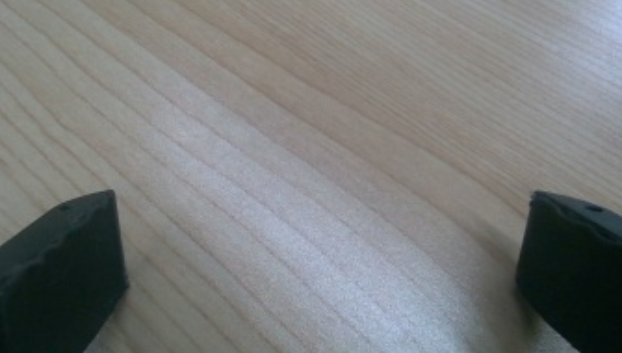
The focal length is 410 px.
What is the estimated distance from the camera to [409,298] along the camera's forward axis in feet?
0.32

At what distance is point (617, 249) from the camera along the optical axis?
66 millimetres

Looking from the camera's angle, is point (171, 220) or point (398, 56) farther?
point (398, 56)

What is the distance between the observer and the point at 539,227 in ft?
0.26

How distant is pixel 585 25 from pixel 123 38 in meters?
0.15

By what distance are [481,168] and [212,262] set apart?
0.08m

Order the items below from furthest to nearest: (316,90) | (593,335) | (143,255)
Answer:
(316,90) → (143,255) → (593,335)

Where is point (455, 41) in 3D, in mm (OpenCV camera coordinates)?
(47, -44, 134)

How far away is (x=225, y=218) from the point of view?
0.335ft

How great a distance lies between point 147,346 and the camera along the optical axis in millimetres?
87

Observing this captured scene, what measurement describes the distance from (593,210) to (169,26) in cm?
12.5

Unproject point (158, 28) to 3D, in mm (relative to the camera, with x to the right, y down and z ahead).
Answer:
(-50, -49, 130)

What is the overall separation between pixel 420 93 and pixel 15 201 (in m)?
0.12

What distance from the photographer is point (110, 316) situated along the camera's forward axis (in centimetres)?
9.0

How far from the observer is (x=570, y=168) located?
4.51 inches

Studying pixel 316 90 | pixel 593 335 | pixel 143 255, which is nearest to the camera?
pixel 593 335

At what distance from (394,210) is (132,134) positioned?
7.5 centimetres

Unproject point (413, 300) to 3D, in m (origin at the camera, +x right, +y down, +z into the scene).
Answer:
(0.024, 0.029, 0.096)

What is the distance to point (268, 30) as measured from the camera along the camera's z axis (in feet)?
0.43

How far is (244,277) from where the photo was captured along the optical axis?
9.5cm

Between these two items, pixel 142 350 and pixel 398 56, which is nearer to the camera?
pixel 142 350

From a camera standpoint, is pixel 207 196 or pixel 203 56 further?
pixel 203 56

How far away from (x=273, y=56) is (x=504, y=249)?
85 mm
